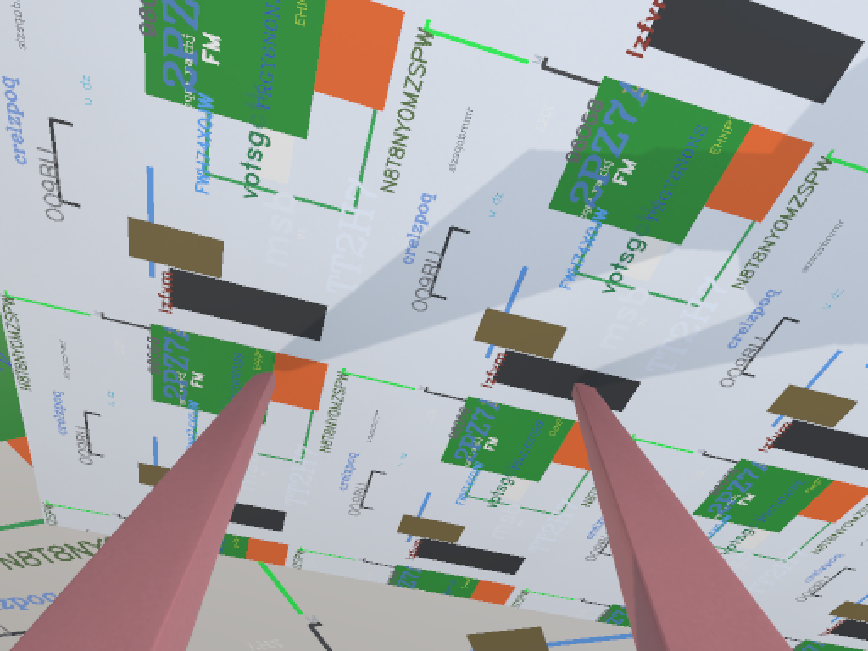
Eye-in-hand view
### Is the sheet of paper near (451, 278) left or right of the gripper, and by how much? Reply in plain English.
About 0.6 centimeters to the right, I think.

